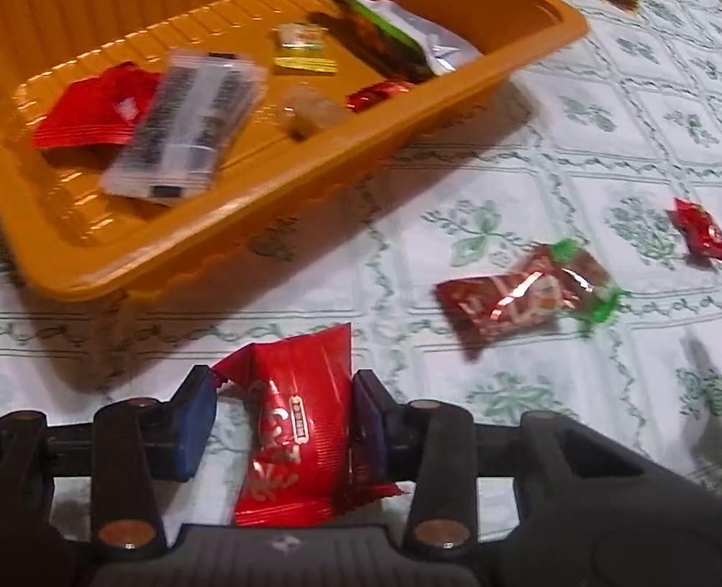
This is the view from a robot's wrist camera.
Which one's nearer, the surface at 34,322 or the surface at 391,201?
the surface at 34,322
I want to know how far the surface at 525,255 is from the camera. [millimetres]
228 mm
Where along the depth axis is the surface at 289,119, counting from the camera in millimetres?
234 mm
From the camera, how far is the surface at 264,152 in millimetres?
228 mm
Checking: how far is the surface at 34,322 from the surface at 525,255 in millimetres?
203 mm
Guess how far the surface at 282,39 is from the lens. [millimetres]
254 mm
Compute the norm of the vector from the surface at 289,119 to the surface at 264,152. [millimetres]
21 mm
